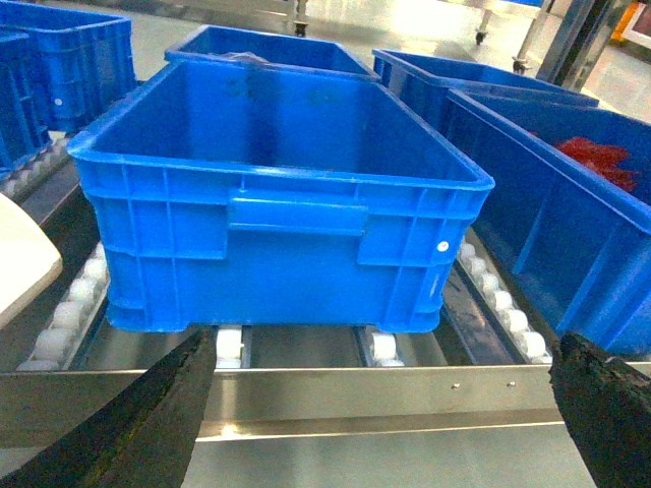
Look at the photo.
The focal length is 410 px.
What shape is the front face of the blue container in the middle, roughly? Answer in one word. Rectangular
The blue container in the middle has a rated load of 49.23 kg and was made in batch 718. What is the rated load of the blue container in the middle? The rated load of the blue container in the middle is 49.23 kg.
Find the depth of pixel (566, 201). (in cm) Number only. 44
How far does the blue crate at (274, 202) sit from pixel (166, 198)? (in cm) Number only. 8
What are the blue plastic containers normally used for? They are normally used for holding and carrying items.
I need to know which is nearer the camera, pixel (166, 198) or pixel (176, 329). pixel (166, 198)
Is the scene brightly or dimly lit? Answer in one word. Brightly
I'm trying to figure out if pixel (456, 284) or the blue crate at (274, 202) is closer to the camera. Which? blue crate at (274, 202)
